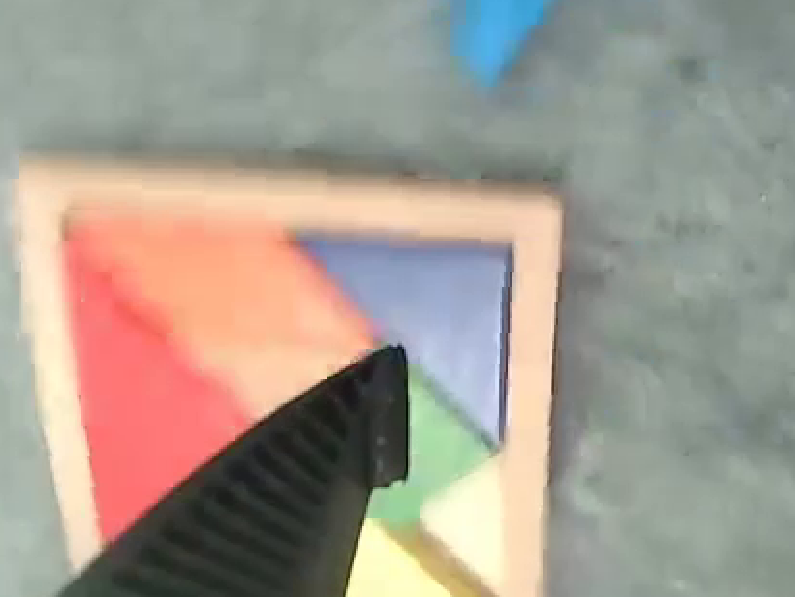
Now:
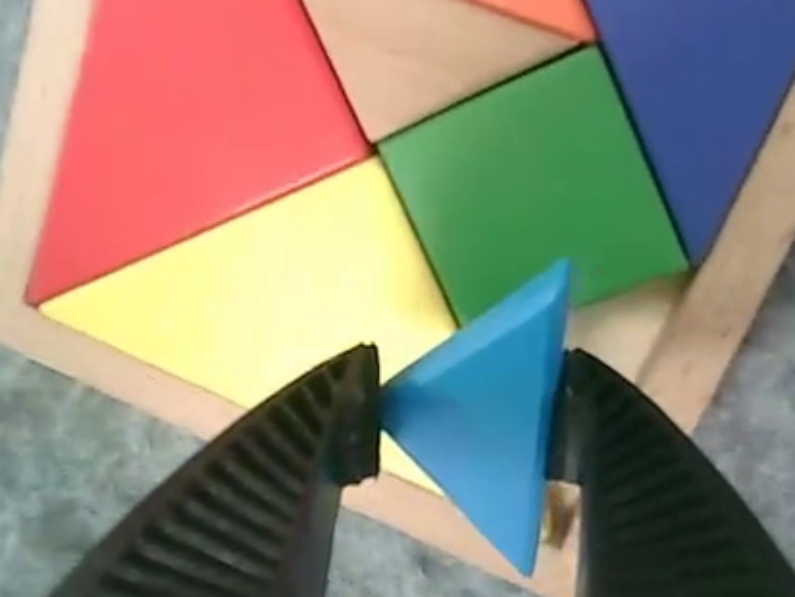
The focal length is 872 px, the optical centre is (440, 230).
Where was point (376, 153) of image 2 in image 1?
hidden
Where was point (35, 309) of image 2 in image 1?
hidden
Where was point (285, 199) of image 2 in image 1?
hidden
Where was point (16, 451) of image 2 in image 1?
out of view
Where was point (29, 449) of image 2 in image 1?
out of view
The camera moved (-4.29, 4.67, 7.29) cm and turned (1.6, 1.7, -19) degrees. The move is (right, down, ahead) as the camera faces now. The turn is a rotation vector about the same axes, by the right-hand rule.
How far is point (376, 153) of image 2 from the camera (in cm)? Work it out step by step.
Match in image 1: hidden, so can't triangulate
Depth by eye: about 14.2 cm
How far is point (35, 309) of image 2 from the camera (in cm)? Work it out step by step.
Match in image 1: hidden, so can't triangulate
Depth by eye: about 16.5 cm
